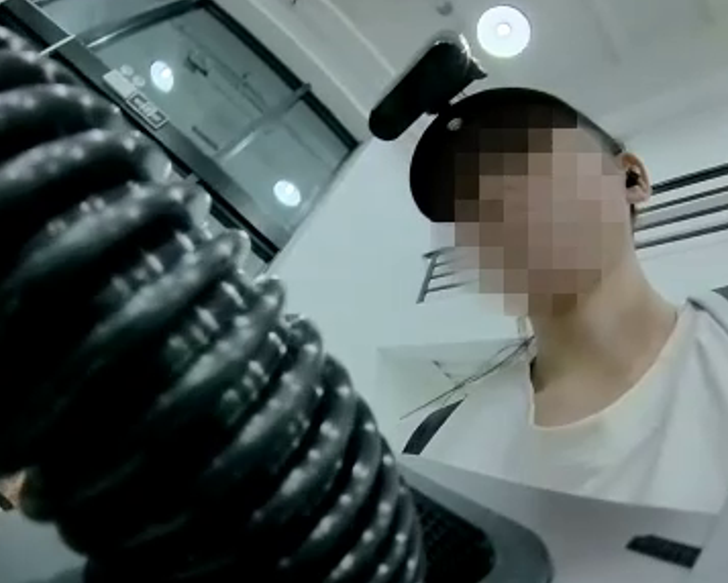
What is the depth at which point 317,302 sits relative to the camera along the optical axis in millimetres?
2478

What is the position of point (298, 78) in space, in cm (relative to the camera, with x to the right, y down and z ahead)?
(-71.7, -260.6, 327.8)

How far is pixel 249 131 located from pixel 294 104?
83.5 cm

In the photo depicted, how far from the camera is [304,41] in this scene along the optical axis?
3010 mm

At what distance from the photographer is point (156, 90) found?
7.094 ft

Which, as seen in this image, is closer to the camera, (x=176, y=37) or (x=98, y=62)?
(x=98, y=62)

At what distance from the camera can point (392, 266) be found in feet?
10.586

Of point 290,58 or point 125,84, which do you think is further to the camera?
point 290,58

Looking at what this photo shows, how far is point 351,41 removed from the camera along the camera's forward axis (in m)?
2.981

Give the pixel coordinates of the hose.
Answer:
(135, 341)

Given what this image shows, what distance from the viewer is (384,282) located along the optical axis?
10.153 feet

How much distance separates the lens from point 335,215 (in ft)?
9.213

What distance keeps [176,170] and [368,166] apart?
1.984m

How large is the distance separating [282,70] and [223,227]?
7.511 ft

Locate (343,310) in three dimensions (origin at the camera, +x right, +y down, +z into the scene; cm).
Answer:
(-17.4, 16.7, 265.3)

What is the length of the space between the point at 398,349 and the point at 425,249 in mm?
1432

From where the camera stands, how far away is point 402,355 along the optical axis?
9.443 ft
